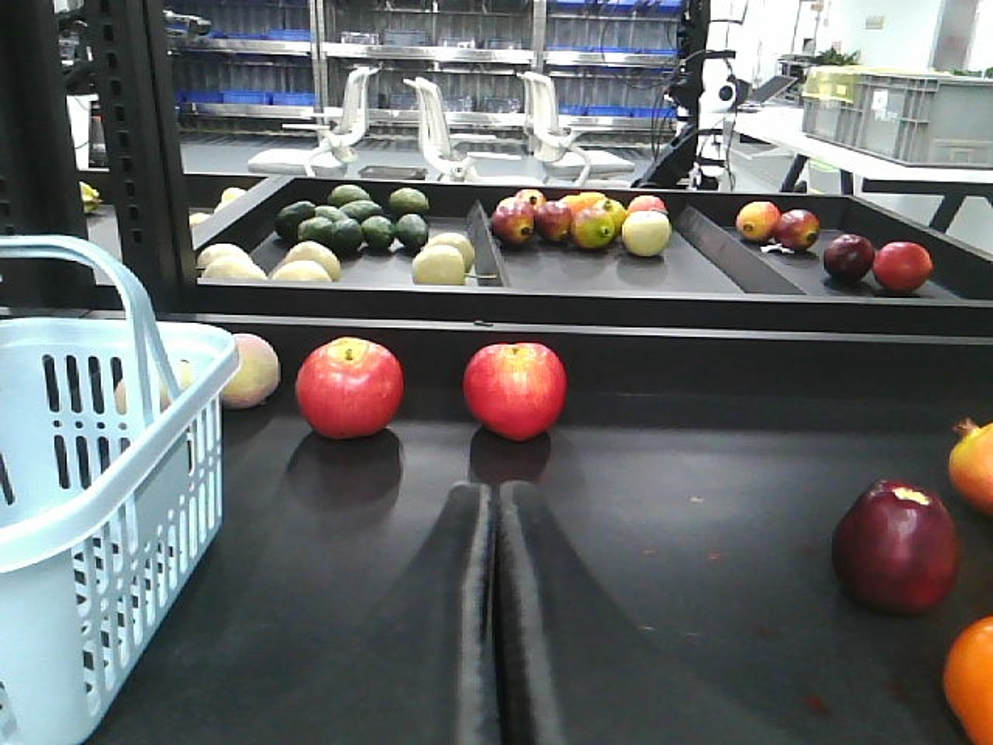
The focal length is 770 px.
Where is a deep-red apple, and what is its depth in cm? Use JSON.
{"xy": [512, 381], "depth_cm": 69.9}
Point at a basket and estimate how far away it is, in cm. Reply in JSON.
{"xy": [109, 489], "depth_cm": 36.7}
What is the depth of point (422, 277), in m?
1.044
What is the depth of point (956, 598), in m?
0.539
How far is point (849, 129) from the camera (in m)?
2.254
